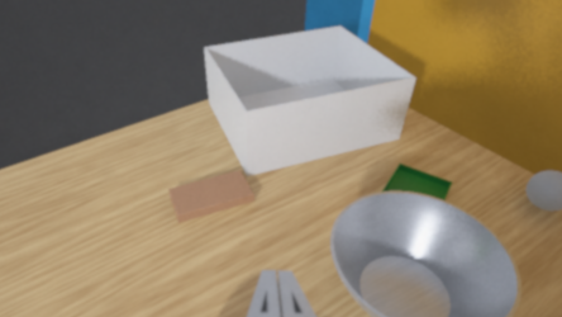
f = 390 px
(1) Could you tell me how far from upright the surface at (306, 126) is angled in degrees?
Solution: 0 degrees
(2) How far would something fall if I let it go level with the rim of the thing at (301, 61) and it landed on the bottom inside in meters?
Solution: 0.083 m
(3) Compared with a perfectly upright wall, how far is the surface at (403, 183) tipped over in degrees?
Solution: 90 degrees
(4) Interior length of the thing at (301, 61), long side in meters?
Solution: 0.198 m
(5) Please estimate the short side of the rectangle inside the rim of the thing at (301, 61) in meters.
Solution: 0.166 m
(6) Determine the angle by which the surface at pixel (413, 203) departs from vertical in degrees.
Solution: 22 degrees
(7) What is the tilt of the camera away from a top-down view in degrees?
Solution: 51 degrees
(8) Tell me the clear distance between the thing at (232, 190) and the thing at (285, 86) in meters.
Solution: 0.008 m
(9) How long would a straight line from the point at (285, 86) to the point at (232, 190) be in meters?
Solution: 0.245 m
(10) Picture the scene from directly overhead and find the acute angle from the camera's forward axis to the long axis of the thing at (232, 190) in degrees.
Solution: 64 degrees
